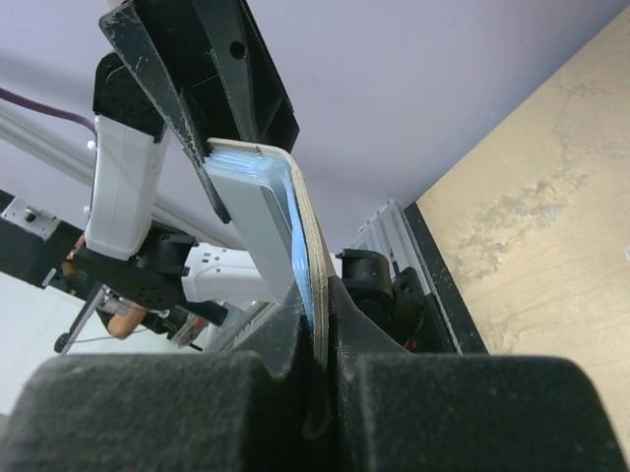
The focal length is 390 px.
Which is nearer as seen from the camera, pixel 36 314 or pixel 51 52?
pixel 51 52

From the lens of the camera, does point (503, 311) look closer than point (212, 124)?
No

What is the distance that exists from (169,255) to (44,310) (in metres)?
2.70

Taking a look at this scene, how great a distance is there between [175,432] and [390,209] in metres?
0.76

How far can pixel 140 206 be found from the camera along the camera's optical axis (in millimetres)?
397

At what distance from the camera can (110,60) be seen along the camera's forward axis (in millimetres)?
286

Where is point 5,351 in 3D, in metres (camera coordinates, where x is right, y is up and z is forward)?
(-1.896, -0.662, 2.289)

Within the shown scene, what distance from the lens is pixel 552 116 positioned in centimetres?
55.4

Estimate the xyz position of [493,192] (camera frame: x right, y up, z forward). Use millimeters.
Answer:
(257, 73, 575)

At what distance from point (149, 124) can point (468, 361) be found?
34.7 centimetres

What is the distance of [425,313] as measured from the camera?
0.55 m

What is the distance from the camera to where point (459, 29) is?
1.871 feet

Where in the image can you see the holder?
(258, 220)

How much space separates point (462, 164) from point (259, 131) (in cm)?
54.6

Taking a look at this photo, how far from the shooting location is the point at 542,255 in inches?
17.87

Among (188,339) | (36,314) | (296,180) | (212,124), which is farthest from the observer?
(36,314)

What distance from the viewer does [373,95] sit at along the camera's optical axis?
2.073 feet

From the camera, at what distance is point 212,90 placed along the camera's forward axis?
0.22 m
